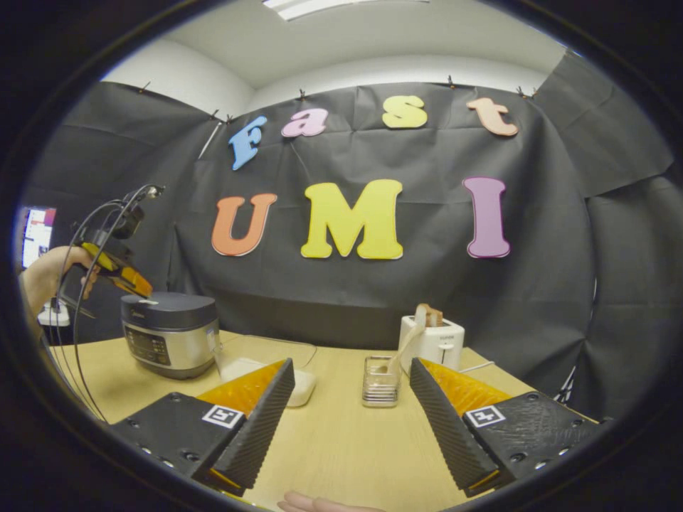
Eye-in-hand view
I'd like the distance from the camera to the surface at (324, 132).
91.2 cm

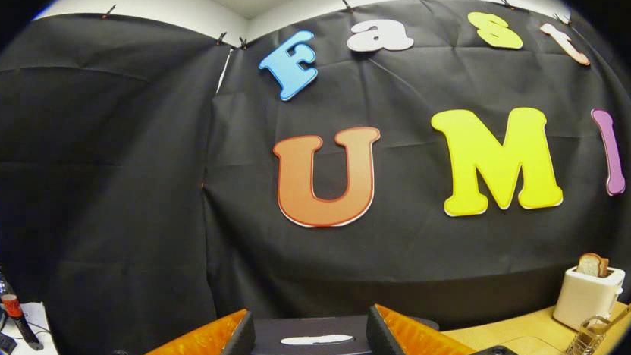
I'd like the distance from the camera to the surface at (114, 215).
51.4 cm

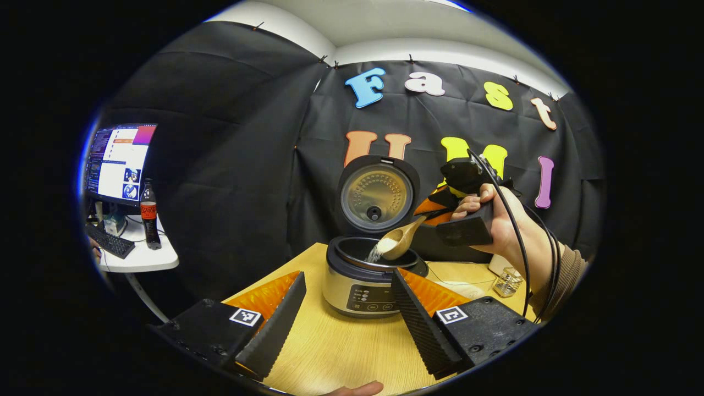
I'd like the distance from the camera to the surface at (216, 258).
58.2 cm

